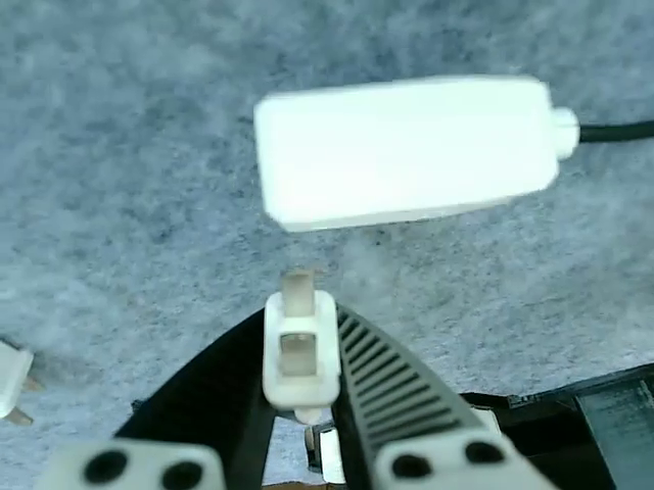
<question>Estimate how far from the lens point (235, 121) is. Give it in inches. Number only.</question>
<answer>3.7</answer>
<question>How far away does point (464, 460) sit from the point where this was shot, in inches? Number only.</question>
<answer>2.9</answer>
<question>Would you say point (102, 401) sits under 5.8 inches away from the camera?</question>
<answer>nope</answer>
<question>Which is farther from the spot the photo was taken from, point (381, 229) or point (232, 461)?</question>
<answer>point (381, 229)</answer>
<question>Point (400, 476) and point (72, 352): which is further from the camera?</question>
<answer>point (72, 352)</answer>
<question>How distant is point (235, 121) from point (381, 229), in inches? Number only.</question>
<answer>1.9</answer>
